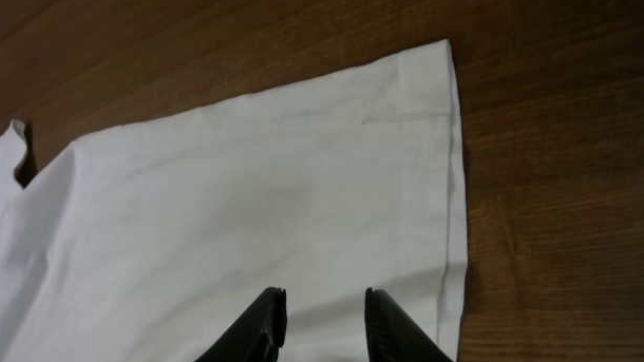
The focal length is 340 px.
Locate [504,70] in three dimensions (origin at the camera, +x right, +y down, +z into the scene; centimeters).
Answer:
(9.3, -5.7, 17.3)

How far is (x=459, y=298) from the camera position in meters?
0.173

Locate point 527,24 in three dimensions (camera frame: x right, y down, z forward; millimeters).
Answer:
(104, -79, 170)

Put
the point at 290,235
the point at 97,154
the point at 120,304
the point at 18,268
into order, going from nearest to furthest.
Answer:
the point at 290,235 < the point at 120,304 < the point at 97,154 < the point at 18,268

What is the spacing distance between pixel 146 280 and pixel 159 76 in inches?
6.38

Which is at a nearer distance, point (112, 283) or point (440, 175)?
point (440, 175)

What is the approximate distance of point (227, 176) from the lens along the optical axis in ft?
0.787

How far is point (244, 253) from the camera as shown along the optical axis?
9.02 inches

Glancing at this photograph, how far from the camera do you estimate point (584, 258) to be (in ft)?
0.503

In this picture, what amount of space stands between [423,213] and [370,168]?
0.039m

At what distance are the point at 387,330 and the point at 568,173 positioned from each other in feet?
0.464

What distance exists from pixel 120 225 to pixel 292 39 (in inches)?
7.99

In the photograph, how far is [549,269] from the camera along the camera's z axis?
159 mm

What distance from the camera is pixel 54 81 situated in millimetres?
339

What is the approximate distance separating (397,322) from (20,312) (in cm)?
40.9

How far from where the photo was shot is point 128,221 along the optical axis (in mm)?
278

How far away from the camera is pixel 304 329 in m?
0.207

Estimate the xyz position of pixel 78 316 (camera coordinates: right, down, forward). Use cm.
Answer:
(-20.8, 11.6, 29.3)

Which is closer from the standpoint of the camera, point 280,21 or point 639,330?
point 639,330

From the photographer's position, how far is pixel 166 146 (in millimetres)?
267

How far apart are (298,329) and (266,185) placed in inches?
3.63

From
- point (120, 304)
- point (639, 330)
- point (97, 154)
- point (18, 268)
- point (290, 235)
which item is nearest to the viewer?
point (639, 330)

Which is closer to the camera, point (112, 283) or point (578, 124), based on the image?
point (578, 124)
